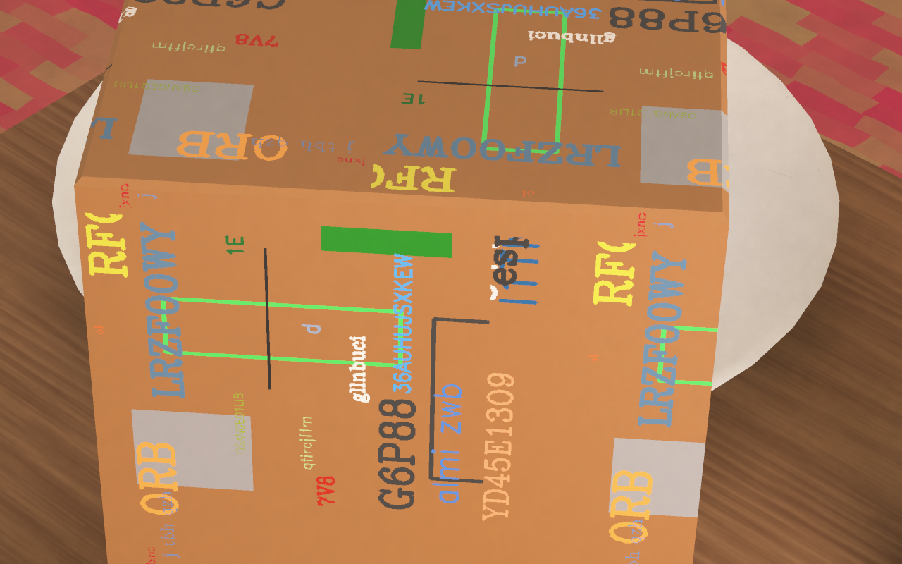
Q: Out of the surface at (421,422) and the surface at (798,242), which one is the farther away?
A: The surface at (798,242).
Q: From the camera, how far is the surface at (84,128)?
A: 675 millimetres.
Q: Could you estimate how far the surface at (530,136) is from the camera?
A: 318 millimetres.
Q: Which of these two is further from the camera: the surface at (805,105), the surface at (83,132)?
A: The surface at (805,105).
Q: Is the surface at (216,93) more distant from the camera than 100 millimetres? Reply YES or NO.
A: YES.
